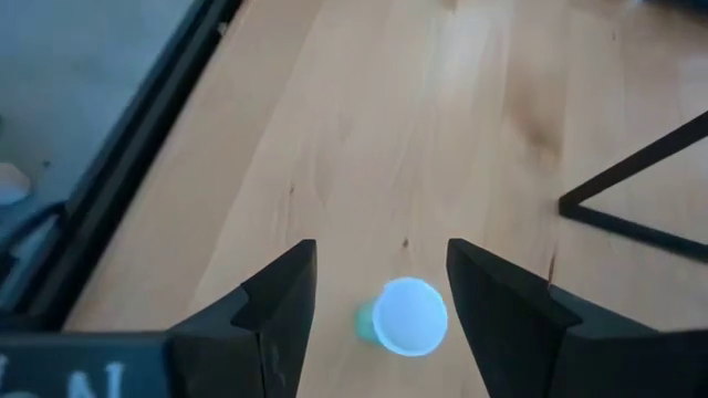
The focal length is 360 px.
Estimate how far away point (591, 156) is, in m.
0.242
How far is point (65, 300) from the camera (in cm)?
16.8
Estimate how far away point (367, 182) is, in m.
0.211
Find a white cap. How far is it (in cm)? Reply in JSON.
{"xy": [409, 315], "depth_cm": 12.7}
